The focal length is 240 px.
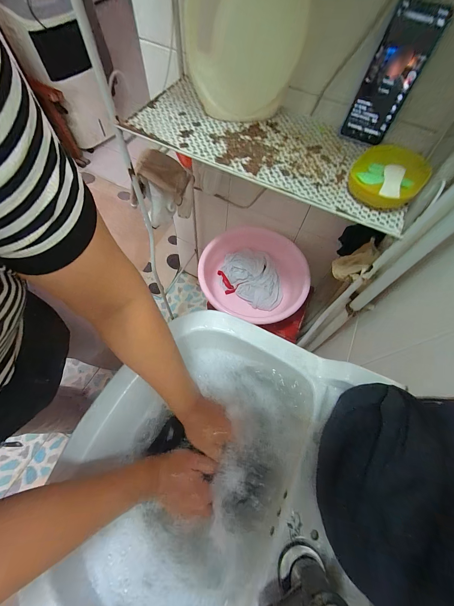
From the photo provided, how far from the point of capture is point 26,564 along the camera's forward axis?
210mm

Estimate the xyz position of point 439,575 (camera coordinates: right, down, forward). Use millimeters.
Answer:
(170, 217, 194)

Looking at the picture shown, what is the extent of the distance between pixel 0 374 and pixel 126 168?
473 millimetres

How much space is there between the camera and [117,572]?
0.998 feet

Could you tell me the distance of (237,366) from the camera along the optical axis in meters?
0.426

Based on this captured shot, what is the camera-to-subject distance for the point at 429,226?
37.3cm

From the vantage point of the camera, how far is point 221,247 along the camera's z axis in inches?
34.89

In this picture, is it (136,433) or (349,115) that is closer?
(136,433)

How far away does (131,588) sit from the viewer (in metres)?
0.300

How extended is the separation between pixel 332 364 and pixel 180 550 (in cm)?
33.3

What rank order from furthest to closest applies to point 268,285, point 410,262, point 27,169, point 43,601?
1. point 268,285
2. point 410,262
3. point 43,601
4. point 27,169

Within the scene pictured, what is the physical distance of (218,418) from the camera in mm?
382

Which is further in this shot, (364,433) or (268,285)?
(268,285)

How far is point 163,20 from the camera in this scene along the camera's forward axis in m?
0.583

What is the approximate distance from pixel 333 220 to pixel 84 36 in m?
0.675

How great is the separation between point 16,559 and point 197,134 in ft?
2.052

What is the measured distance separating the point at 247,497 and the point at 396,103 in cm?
72.2

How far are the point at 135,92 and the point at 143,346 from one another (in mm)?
840

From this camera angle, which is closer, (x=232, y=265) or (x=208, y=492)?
(x=208, y=492)

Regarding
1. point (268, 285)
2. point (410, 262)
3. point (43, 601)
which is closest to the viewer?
point (43, 601)

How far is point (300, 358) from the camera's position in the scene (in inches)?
15.81

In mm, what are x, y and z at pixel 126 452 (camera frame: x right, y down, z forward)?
(-154, 229, 373)

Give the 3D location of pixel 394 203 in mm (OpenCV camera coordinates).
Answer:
(272, -162, 395)
